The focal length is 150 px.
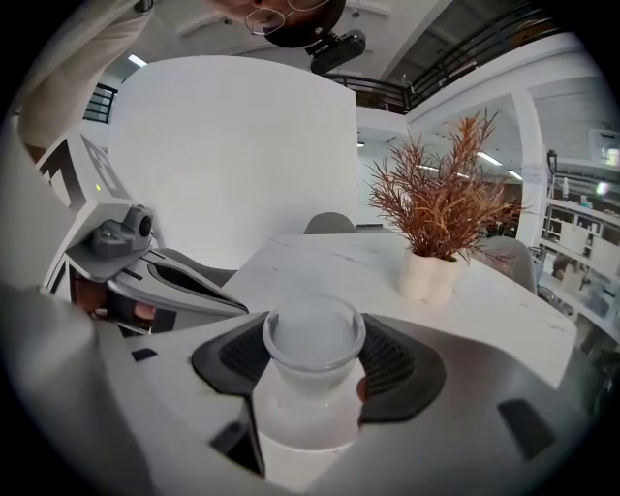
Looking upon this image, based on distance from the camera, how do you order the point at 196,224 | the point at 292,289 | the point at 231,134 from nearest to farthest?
the point at 292,289 → the point at 231,134 → the point at 196,224

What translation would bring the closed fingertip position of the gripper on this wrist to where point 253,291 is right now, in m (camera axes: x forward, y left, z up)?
(0.155, 0.104, -0.035)

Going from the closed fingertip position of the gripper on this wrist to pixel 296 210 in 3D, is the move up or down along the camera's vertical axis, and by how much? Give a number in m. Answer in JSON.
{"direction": "up", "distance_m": 0.381}

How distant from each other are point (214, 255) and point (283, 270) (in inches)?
60.25

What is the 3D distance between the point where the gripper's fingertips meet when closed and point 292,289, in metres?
0.165

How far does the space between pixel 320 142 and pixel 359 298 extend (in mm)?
1397

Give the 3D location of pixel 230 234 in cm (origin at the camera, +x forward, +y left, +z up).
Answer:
(140.8, 84.5, 10.5)

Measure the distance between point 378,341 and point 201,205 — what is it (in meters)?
1.740

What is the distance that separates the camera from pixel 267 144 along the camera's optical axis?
1.145 metres

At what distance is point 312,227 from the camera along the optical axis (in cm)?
88.8

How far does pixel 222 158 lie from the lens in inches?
45.00

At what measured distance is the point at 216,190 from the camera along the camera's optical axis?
1242 mm

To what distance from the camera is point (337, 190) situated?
1.337 metres

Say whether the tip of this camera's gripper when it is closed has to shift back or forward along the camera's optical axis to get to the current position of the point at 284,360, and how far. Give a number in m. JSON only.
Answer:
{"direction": "back", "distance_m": 0.041}

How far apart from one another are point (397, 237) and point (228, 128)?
5.340ft

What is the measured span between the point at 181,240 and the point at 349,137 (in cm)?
211.6

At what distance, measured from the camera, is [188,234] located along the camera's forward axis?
1.366 meters

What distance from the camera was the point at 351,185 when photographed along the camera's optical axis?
4.372 ft

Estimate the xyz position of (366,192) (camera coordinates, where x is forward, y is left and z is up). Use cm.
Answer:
(399.1, -160.6, 153.6)

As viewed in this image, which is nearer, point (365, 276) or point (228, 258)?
point (365, 276)

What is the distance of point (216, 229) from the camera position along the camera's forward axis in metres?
1.375

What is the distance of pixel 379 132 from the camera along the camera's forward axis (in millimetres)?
3396

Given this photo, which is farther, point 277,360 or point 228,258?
point 228,258

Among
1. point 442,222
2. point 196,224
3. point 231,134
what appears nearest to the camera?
point 442,222

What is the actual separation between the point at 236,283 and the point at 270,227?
46.46 inches

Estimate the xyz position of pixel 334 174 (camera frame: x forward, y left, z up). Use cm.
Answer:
(129.0, -21.7, 65.8)

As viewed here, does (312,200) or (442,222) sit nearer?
(442,222)
